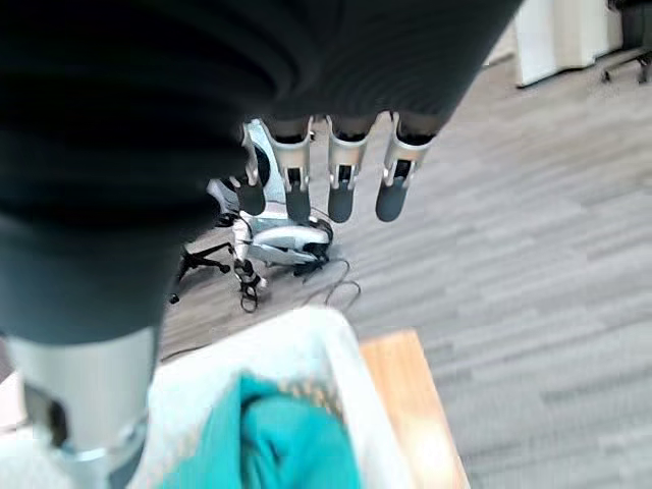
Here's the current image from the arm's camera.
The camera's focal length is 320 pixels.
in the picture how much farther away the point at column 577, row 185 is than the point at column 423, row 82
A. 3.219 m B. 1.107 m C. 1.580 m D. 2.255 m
B. 1.107 m
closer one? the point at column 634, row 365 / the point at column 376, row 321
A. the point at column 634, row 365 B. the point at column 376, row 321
A. the point at column 634, row 365
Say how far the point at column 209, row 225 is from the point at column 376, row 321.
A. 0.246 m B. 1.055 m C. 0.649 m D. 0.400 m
B. 1.055 m
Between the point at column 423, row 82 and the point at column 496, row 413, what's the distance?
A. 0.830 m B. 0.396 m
A. 0.830 m
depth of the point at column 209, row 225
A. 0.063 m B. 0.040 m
A. 0.063 m
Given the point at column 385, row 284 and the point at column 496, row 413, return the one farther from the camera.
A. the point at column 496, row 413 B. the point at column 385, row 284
B. the point at column 385, row 284
